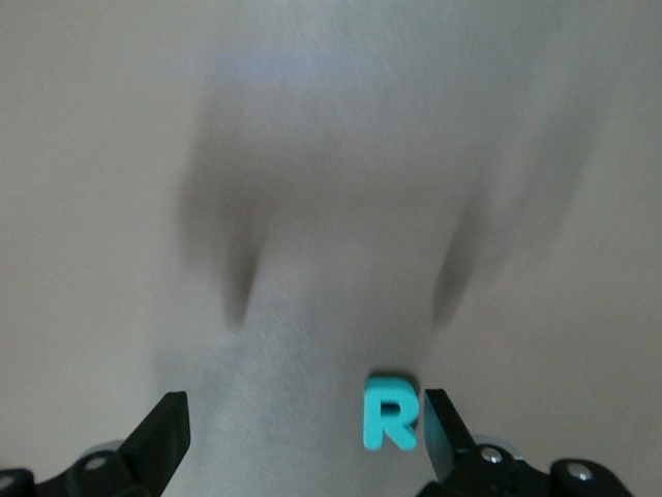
gap fingertips the blue letter located at (389, 399): 0.04 metres
